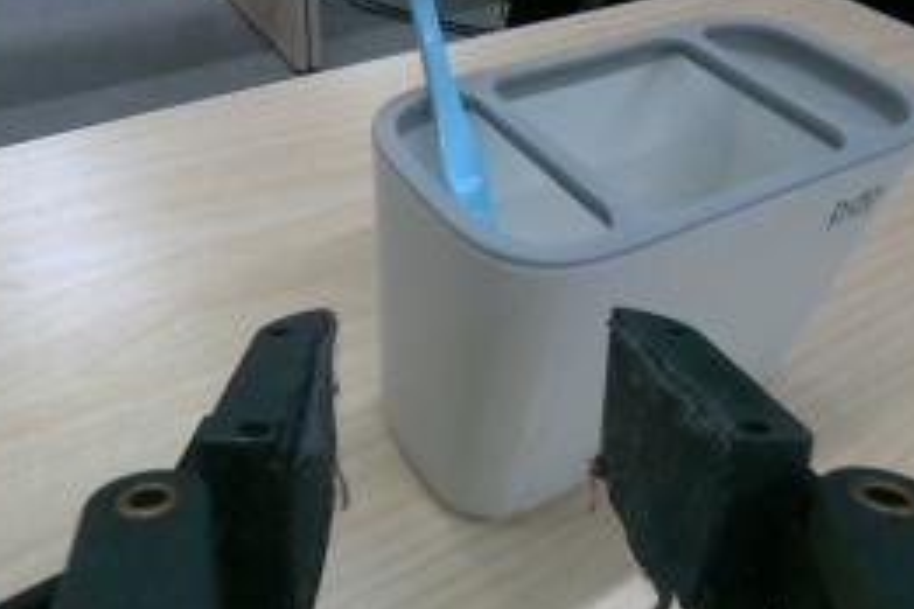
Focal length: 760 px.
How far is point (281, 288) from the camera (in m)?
0.309
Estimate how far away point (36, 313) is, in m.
0.294
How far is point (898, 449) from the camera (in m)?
0.265
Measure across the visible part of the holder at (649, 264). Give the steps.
True span ≈ 14.5 cm
Opposite edges: (383, 322), (892, 191)
Apparent span = sqrt((892 - 383)^2 + (322 - 191)^2) = 526 px
